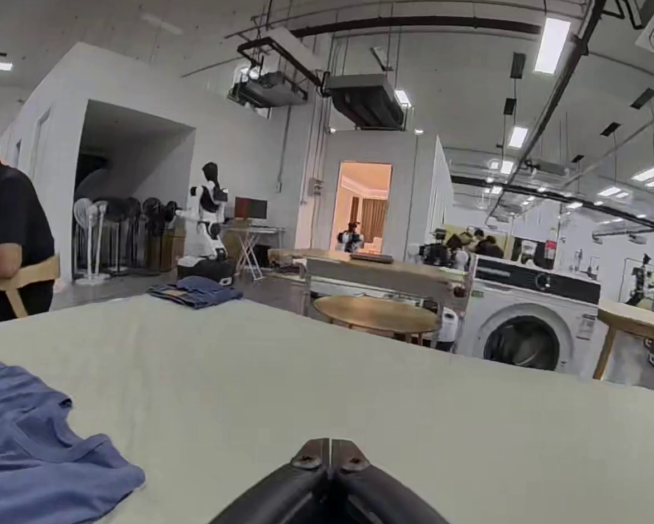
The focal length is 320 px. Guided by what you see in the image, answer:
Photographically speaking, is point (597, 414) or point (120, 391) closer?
point (120, 391)

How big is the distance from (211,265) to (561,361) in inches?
138.05

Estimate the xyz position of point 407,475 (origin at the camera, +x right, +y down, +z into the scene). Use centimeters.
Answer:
(10.4, 26.7, 33.1)

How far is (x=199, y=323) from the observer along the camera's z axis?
2.656 ft

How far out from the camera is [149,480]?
25.6 cm

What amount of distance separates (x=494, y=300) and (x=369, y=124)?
573.1 centimetres

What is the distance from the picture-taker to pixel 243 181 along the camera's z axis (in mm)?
5812

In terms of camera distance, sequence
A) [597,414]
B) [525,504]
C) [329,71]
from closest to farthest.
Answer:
1. [525,504]
2. [597,414]
3. [329,71]

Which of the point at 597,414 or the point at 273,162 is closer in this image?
the point at 597,414

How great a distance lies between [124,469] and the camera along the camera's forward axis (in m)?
0.251

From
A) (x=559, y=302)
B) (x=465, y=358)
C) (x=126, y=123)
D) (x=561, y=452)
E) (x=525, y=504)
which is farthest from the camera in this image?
(x=126, y=123)

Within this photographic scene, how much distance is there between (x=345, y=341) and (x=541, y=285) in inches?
34.07

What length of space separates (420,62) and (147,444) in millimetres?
8215

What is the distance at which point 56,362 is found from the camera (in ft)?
1.449

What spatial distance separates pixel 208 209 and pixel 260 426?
3.702 m

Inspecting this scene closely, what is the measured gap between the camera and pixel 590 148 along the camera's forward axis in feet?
21.088

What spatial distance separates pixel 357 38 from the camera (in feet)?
19.437

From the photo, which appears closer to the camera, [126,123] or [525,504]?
[525,504]

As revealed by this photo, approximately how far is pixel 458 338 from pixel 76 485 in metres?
1.372

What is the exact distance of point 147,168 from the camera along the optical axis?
518.3cm

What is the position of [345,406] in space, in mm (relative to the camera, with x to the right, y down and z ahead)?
(31, 244, 499)

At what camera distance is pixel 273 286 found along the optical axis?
448.8 centimetres

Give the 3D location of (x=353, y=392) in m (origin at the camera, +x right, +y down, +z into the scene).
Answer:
(0.050, 0.241, 0.554)
